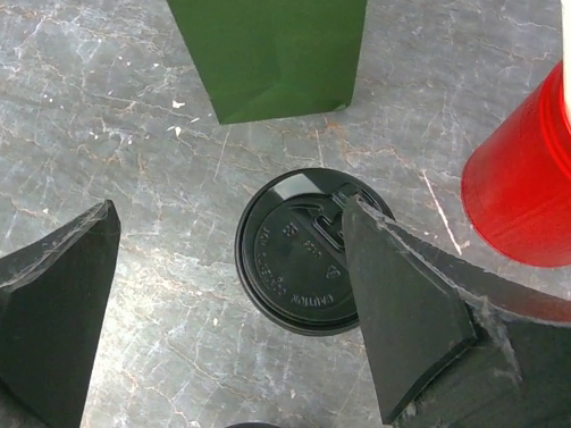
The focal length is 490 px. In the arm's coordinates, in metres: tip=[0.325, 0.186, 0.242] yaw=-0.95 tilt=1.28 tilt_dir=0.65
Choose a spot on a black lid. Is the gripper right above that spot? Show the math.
Black lid: at (288, 245)
Going straight down, the gripper lands at: (255, 272)
Offset right in the image ≈ 0.018 m
Offset up in the image ≈ 0.014 m
Image right, in the arm's axes = (cos(yaw), sin(yaw)) = (cos(-0.95), sin(-0.95)) = (0.582, -0.813)
Image up, in the arm's axes = (-sin(yaw), cos(yaw)) = (0.813, 0.582)
Move = offset right · image right + offset up · image up = 0.018 · (0.582, -0.813) + 0.014 · (0.813, 0.582) = (0.022, -0.006) m
Target = tip + move = (0.325, 0.186) + (0.022, -0.006) = (0.347, 0.180) m
Length of the move = √(0.022² + (-0.006)²) = 0.023 m
Lined up (within 0.02 m)? 0.023 ≥ 0.02, so no
